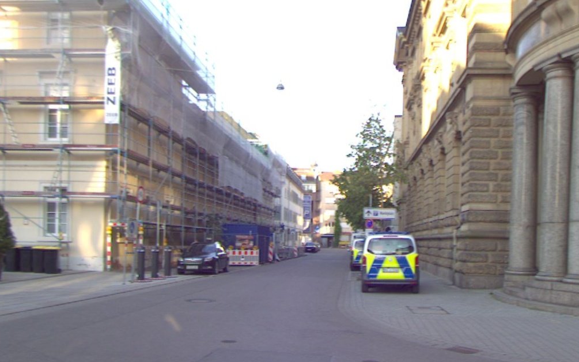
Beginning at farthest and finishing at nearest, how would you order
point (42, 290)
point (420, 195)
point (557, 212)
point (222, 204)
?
point (222, 204) → point (420, 195) → point (42, 290) → point (557, 212)

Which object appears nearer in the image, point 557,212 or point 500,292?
point 557,212

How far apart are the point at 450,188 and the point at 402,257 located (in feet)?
25.0

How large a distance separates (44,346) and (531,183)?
48.3 ft

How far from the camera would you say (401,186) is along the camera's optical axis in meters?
46.8

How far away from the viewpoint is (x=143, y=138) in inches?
1247

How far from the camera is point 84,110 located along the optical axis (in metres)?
26.4

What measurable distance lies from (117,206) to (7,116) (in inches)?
242

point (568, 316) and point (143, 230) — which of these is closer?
point (568, 316)

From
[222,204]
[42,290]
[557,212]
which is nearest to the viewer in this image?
[557,212]

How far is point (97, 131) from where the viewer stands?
26277 millimetres

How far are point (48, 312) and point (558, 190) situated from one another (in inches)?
466

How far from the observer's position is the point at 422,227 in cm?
3267

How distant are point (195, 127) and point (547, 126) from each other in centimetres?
3181

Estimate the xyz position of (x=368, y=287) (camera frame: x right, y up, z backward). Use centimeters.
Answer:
(267, -344, -1879)

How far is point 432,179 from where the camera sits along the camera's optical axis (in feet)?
96.2

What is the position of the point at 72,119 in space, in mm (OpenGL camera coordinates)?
(-9803, 2628, -26422)

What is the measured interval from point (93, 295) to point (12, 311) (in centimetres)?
339

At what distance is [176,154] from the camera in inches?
1469

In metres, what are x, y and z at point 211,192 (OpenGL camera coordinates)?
(-6.47, -1.01, -47.91)

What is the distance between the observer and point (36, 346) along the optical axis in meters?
7.41

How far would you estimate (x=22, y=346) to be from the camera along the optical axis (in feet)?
24.1

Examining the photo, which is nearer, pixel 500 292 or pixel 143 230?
pixel 500 292
